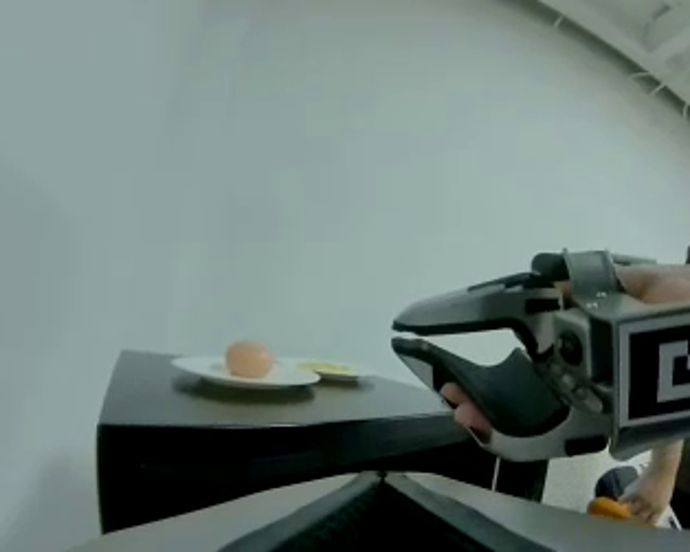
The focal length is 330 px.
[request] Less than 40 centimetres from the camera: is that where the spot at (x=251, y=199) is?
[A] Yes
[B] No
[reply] B
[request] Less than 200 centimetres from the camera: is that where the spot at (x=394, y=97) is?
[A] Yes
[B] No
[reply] A
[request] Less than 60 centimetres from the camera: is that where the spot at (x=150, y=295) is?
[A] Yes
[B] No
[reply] B
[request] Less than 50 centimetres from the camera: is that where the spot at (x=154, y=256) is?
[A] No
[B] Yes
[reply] A
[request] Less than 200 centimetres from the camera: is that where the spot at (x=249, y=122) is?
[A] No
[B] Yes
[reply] B
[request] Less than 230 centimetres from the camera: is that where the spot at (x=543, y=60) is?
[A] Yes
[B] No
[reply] A
